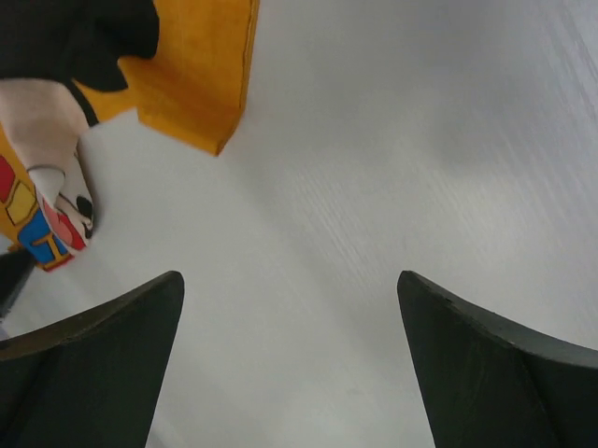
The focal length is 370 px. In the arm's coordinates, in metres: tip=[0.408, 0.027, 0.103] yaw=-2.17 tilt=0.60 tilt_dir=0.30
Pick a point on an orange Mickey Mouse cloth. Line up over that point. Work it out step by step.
Orange Mickey Mouse cloth: pixel (81, 61)
Spot straight below the gripper: (358, 201)
Error right in the image ~ -0.203 m
Error up in the image ~ 0.067 m
Image right, in the arm's axes = (cos(yaw), sin(yaw)) = (cos(-2.17), sin(-2.17)) = (-0.564, -0.826)
Image up, in the arm's axes = (-sin(yaw), cos(yaw)) = (0.826, -0.564)
Move = error right * image right + error up * image up = -0.203 * (-0.564, -0.826) + 0.067 * (0.826, -0.564) = (0.170, 0.130) m
New position = tip + move = (0.408, 0.027) + (0.170, 0.130) = (0.578, 0.157) m
Distance to move = sqrt(0.170**2 + 0.130**2) = 0.214 m
Already lined up (within 0.02 m)? 0.214 >= 0.02, so no
